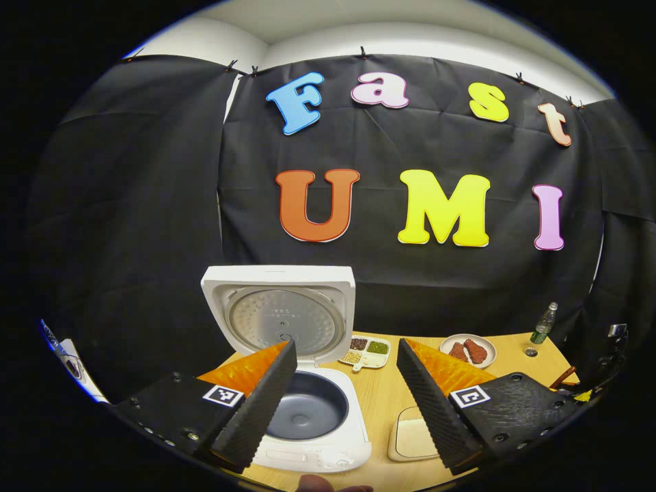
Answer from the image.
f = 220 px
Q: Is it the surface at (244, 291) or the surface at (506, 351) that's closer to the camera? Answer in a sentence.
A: The surface at (244, 291) is closer.
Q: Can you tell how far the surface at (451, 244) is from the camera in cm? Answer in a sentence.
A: It's 67.1 centimeters away.
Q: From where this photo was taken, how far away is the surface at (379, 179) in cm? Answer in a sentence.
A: It's 71.6 centimeters away.
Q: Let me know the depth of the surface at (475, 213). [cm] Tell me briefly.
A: Somewhere near 62.5 centimeters.
